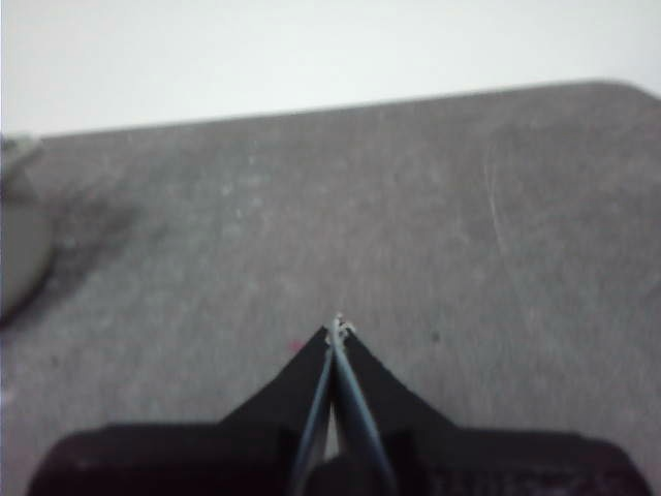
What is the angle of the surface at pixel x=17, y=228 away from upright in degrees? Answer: Around 4°.
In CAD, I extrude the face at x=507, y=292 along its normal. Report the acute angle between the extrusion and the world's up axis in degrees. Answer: Around 0°.
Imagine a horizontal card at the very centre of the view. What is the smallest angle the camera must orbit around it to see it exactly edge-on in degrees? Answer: Around 33°.
